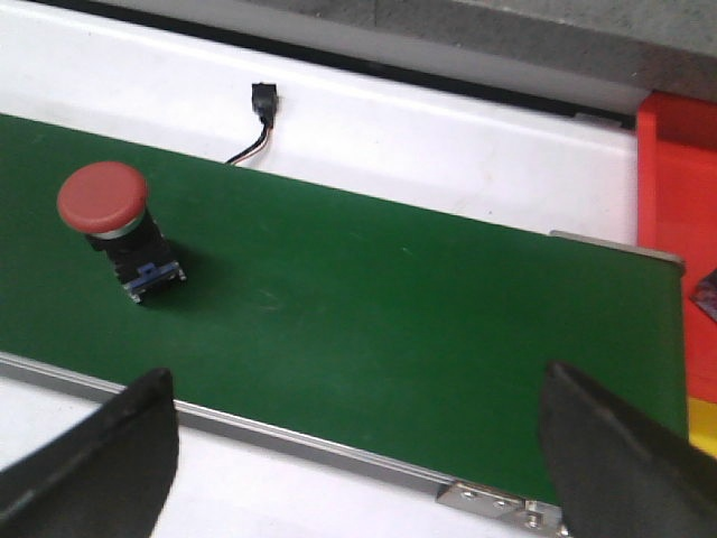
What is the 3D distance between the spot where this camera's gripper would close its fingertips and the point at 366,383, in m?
0.17

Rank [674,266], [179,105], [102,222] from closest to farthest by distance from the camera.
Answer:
[102,222]
[674,266]
[179,105]

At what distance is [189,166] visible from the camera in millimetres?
345

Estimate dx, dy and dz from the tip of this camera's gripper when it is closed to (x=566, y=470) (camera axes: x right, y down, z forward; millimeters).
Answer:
(36, 8, -14)

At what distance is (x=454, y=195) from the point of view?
0.42 m

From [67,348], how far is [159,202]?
97 millimetres

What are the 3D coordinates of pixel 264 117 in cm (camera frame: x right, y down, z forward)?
(-7.3, -11.2, 44.8)

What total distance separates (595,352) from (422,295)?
0.10m

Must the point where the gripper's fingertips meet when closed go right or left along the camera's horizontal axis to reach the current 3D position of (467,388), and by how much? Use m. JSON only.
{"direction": "right", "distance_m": 0.055}

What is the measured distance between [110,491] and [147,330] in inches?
8.61

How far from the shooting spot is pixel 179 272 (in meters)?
0.30

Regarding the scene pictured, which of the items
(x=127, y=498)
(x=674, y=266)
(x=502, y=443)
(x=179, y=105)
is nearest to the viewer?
(x=127, y=498)

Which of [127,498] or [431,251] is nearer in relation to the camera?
[127,498]

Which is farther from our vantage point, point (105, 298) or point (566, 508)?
point (105, 298)

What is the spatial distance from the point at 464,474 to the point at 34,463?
222 mm

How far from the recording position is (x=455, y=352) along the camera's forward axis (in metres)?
0.29

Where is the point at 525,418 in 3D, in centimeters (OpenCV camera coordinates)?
(8.5, 8.1, 27.6)

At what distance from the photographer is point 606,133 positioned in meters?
0.46

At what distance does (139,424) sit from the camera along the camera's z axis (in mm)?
95

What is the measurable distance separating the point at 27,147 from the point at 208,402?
8.17 inches

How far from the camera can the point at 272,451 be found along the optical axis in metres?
0.33

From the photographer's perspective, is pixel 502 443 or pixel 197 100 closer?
pixel 502 443

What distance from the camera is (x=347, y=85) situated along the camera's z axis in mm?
481

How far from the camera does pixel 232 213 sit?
1.083 ft

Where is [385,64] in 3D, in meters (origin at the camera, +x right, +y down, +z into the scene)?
(0.028, -0.171, 0.493)

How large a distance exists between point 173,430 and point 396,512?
0.791ft

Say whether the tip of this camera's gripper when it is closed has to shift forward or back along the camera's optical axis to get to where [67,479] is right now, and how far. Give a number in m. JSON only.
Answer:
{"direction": "back", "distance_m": 0.042}
